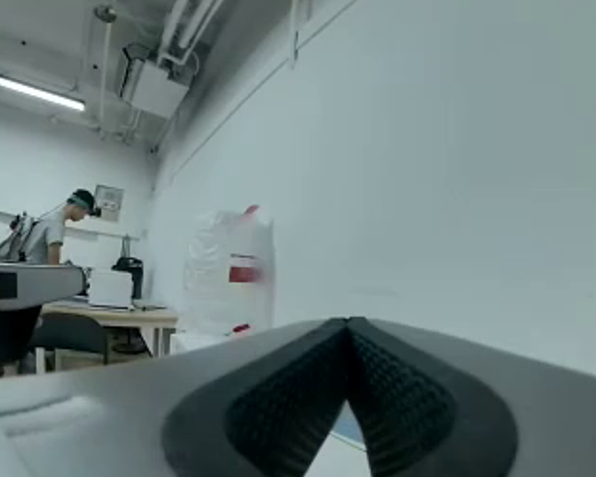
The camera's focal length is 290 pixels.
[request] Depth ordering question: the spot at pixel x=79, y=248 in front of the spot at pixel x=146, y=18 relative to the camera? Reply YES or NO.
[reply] NO
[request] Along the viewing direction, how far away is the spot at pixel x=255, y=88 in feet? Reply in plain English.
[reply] The camera is 5.4 ft from the spot at pixel x=255, y=88.
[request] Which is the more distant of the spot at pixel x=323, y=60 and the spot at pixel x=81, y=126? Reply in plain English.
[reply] the spot at pixel x=81, y=126
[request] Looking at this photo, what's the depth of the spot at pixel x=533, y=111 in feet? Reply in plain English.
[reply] Approximately 1.3 ft.
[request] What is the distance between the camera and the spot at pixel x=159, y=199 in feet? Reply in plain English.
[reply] Approximately 14.0 ft.
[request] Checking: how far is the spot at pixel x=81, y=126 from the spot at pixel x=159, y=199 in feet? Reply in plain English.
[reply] Around 7.2 ft.
